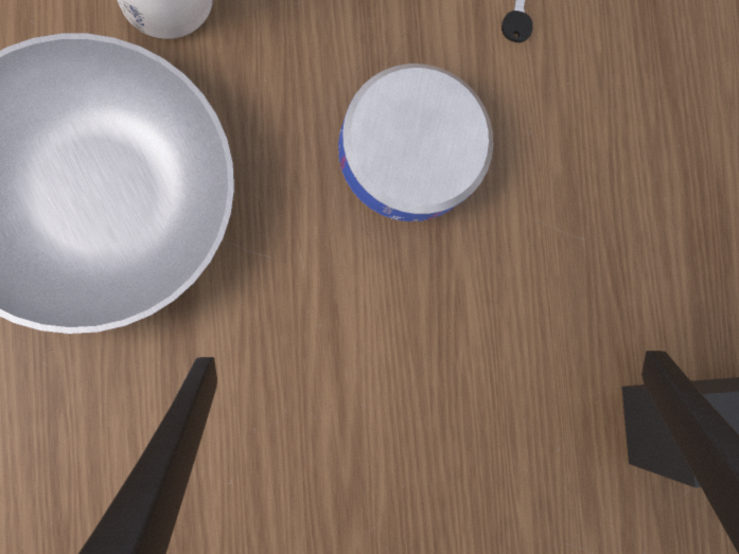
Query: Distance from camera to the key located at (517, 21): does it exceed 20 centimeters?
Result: yes
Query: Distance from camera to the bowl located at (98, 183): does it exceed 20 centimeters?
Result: yes
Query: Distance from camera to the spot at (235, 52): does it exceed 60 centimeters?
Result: no
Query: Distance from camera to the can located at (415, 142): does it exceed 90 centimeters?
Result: no
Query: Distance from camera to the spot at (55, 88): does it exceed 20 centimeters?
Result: yes
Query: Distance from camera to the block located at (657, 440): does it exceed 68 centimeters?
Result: no
